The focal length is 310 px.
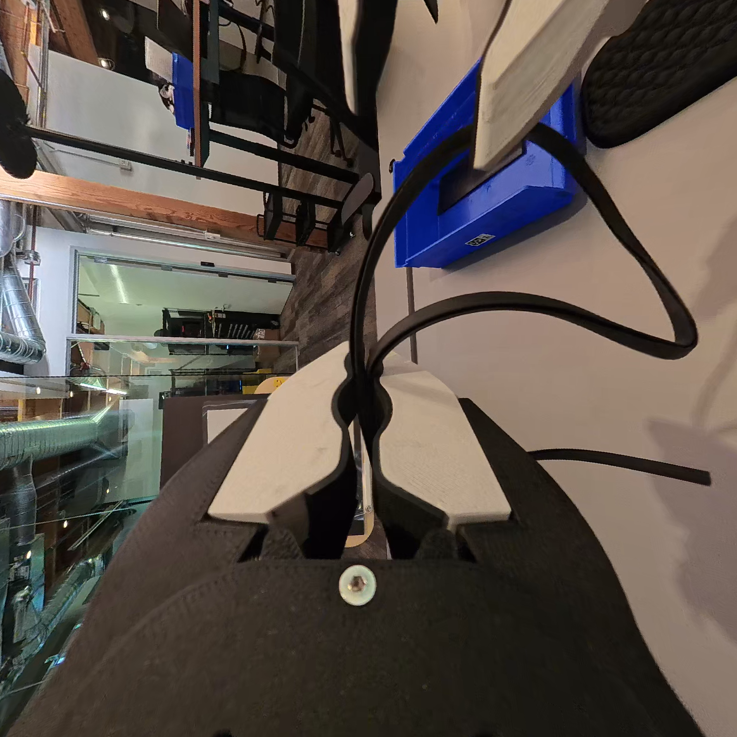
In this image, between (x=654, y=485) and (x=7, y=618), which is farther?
(x=7, y=618)

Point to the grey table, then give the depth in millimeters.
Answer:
(560, 398), 423 millimeters

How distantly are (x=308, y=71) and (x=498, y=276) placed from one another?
0.821m

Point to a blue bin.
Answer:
[499,221]

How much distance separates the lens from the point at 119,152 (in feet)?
5.032

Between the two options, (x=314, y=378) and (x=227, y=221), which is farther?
(x=227, y=221)

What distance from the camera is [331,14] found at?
0.978m

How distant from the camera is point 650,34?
324 millimetres

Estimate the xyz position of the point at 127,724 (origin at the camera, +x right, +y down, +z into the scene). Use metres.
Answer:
(-0.028, 0.042, 0.037)

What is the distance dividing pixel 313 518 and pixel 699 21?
530mm

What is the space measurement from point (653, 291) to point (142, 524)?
1.504 feet

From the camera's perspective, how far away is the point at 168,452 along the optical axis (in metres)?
0.652

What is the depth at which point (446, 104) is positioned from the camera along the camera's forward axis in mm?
483

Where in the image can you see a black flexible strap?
(680, 339)

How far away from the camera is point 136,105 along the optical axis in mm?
4327

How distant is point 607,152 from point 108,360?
537.8 centimetres

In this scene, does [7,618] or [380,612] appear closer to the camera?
[380,612]

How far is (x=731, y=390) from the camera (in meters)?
0.285

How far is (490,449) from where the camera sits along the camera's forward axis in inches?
3.11

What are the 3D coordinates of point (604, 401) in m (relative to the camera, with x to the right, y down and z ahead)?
(0.283, 0.039, 0.375)
